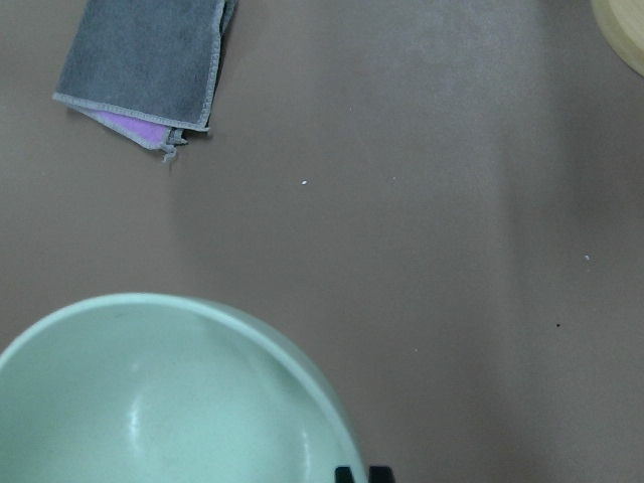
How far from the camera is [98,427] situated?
200 mm

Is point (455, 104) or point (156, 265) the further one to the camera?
point (156, 265)

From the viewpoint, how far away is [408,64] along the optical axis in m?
0.309

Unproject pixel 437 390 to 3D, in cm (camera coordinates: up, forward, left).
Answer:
(-9.6, 29.7, -7.3)

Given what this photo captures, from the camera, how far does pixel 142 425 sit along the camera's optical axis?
0.203m

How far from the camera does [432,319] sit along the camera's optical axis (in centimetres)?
29.9

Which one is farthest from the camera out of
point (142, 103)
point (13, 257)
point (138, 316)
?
point (13, 257)

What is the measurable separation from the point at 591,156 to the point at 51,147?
401 mm

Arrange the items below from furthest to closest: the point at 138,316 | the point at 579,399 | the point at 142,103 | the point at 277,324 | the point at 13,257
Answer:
the point at 13,257 > the point at 142,103 > the point at 277,324 > the point at 579,399 > the point at 138,316

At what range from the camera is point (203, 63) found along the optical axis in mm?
342

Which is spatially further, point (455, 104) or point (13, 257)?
point (13, 257)

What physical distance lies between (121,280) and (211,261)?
79 mm

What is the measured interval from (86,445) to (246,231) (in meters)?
0.173

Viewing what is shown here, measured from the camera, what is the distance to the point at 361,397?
1.017ft

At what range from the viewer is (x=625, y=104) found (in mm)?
274

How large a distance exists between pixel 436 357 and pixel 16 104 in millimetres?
398

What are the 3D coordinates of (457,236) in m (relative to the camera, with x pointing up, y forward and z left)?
(0.002, 0.297, -0.086)

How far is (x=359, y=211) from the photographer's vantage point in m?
0.314

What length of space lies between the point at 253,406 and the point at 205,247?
0.550ft

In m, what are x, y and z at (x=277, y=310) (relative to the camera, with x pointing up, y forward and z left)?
(-0.050, 0.328, 0.032)

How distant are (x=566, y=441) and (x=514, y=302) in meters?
0.086

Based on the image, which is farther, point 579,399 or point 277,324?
point 277,324

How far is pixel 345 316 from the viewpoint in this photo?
315mm
